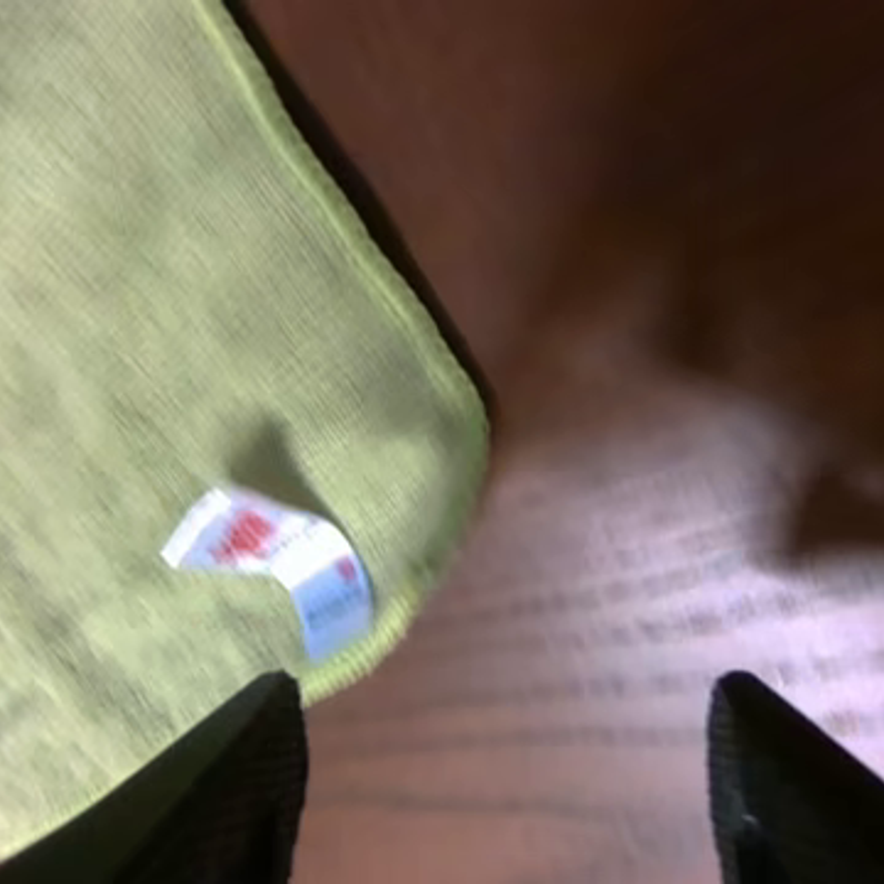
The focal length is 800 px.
gripper to the cloth at x=72, y=315 move?? left right up down fwd back
No need to be exact.
Answer: Left: 79 mm, up: 31 mm and forward: 69 mm
How far in the gripper's pointing direction does the little white tag at x=241, y=536 lie beyond the fingertips? No need to be exact.
Answer: 54 mm
Give the horizontal offset in the image from the fingertips to the little white tag at x=241, y=536. No need to be exact.
Answer: Left: 48 mm
